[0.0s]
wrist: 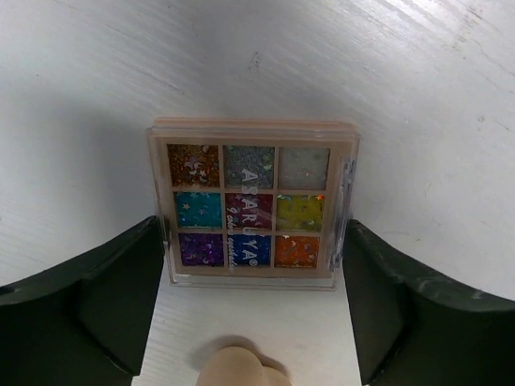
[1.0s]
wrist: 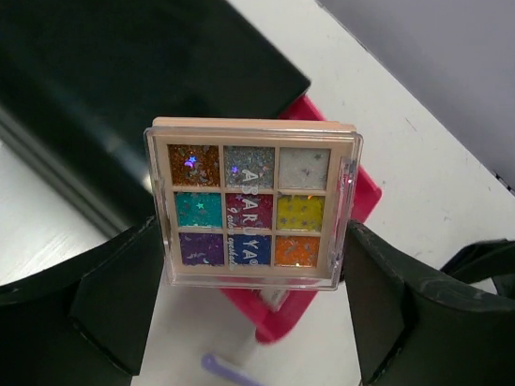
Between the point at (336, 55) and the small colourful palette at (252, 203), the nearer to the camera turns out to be the small colourful palette at (252, 203).
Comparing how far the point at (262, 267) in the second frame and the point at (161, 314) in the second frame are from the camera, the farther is the point at (161, 314) in the second frame.
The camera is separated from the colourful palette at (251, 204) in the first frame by 13.8 cm.
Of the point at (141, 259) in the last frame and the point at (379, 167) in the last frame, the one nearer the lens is the point at (141, 259) in the last frame.
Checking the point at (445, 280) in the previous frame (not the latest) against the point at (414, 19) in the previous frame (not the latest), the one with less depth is the point at (445, 280) in the previous frame (not the latest).
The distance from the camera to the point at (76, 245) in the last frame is 37.3 cm.
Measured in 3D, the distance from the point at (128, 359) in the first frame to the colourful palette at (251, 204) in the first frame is 6.4 cm.
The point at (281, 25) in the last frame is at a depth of 55.7 cm.
